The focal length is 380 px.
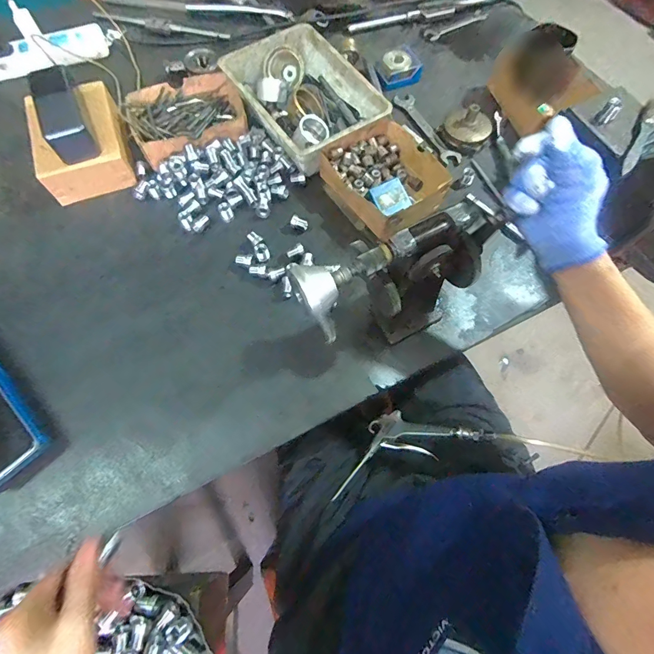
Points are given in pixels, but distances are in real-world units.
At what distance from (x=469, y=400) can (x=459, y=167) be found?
37.5 centimetres

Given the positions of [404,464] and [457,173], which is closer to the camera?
[404,464]

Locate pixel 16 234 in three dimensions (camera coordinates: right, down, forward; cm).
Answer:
(-46.1, -13.7, 56.9)

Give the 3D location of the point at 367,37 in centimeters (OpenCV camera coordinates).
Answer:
(7.8, -55.4, 73.2)

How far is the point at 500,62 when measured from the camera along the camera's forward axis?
604 mm

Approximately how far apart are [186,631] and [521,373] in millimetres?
1044

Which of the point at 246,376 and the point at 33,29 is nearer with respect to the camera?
the point at 246,376

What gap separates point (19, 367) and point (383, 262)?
0.46 metres

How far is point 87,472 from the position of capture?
42.9cm

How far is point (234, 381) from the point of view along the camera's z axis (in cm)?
47.6

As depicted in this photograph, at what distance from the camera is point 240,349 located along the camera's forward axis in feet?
1.62

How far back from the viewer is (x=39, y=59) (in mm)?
672

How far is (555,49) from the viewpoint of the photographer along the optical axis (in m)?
0.58

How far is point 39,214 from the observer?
58.6 centimetres

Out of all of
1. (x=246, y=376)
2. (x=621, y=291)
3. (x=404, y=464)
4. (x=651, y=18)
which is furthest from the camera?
(x=651, y=18)

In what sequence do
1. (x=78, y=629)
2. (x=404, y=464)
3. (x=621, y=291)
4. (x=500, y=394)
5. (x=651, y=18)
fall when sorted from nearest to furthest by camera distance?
(x=78, y=629) < (x=621, y=291) < (x=404, y=464) < (x=500, y=394) < (x=651, y=18)

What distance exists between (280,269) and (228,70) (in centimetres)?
34.5

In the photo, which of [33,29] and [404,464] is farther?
[33,29]

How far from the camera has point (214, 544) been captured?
892 mm

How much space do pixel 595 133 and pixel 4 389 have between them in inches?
31.28

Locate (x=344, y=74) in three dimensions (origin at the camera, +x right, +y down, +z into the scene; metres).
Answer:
(0.028, -0.410, 0.621)

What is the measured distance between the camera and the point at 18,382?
46.1 centimetres

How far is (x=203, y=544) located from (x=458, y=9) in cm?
127.9
